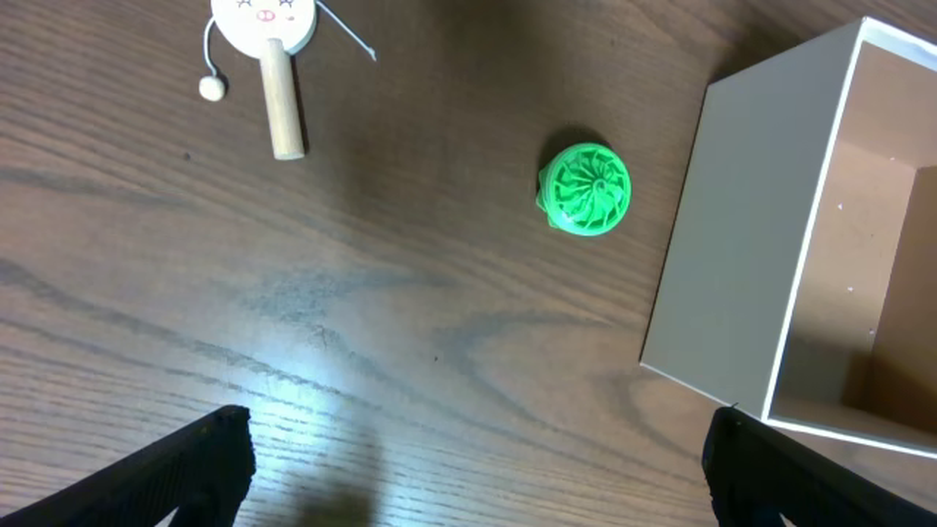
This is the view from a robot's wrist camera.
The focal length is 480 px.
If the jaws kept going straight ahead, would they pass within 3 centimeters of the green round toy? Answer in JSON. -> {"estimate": false}
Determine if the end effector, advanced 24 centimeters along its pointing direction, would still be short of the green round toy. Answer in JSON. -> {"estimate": false}
